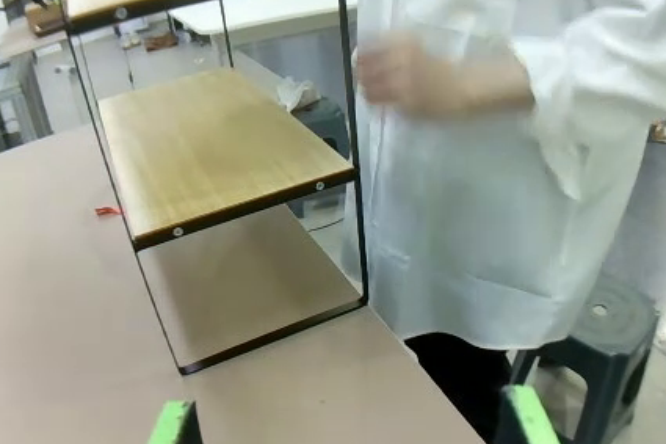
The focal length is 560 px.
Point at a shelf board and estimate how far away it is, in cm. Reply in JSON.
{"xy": [206, 151], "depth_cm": 55.4}
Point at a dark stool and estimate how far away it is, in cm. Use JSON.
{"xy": [610, 344], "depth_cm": 106.3}
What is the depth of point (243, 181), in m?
0.493
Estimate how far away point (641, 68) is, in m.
0.428
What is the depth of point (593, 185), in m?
0.535
